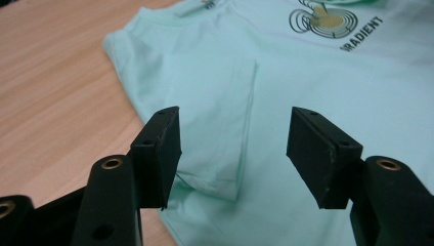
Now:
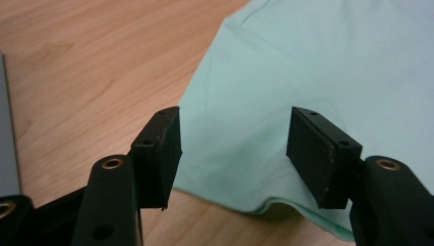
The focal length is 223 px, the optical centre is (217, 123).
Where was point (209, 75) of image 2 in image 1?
hidden
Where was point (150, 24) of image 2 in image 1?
[55, 117]
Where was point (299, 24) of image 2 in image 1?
[204, 102]
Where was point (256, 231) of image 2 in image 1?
out of view
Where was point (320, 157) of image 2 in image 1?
on the gripper
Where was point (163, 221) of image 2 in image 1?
out of view
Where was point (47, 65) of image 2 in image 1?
out of view
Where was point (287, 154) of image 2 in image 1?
on the gripper
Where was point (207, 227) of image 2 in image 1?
out of view
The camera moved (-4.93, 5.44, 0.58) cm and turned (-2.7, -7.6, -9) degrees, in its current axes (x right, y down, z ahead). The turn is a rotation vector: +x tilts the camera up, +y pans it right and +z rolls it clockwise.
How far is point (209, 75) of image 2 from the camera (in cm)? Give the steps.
Match in image 1: hidden, so can't triangulate
Depth: about 16.3 cm
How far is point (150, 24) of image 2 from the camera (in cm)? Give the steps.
Match in image 1: (55, 117)
Lens distortion: small
Without the rotation = (55, 117) rotated by (2.7, 7.6, 9) degrees = (99, 86)
Shift in y = 86 - 24 = 62 px
Pixels from centre = 86 - 123 = -37 px
Depth = (focal length * move down - pixels from centre * move ahead) / shift = (223 * 5.44 - (-37) * 0.58) / 62 = (1213.12 - (-21.46)) / 62 = 1234.58 / 62 = 19.9 cm
